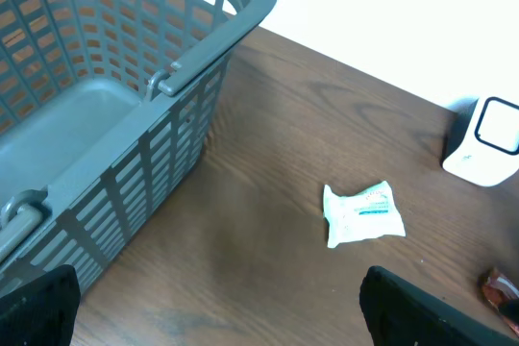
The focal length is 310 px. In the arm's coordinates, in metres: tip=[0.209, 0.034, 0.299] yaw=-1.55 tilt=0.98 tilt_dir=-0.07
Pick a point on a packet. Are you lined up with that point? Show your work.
Packet: at (363, 216)
Spot straight below the gripper: (181, 332)
Error right in the picture ~ 0.241 m
Error up in the picture ~ 0.143 m
Picture right, in the arm's axes = (cos(yaw), sin(yaw)) = (cos(-1.55), sin(-1.55)) = (0.021, -1.000)
Picture up, in the arm's axes = (-sin(yaw), cos(yaw)) = (1.000, 0.021)
Move = error right * picture right + error up * picture up = 0.241 * (0.021, -1.000) + 0.143 * (1.000, 0.021) = (0.148, -0.238) m
Target = tip + move = (0.209, 0.034) + (0.148, -0.238) = (0.357, -0.204) m
Distance to move = sqrt(0.148**2 + (-0.238)**2) = 0.280 m
Lined up (within 0.02 m)? 0.280 >= 0.02, so no
